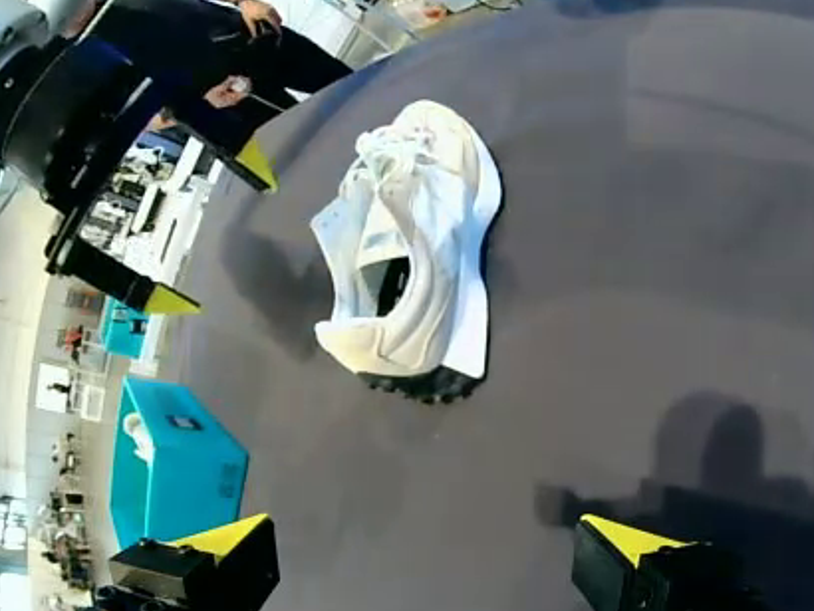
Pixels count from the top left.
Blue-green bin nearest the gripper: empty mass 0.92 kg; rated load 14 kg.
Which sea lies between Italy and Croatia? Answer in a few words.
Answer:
The Adriatic Sea
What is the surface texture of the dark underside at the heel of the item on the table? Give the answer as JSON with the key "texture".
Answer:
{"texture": "knobbly"}
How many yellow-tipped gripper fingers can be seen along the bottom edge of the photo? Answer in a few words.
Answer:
Two fingers
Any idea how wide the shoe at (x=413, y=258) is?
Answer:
In reality, the shoe at (x=413, y=258) is 134 mm wide.
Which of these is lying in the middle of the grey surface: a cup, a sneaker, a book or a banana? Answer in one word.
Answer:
Sneaker
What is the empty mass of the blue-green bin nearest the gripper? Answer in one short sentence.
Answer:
The bin's empty mass is 0.92 kg.
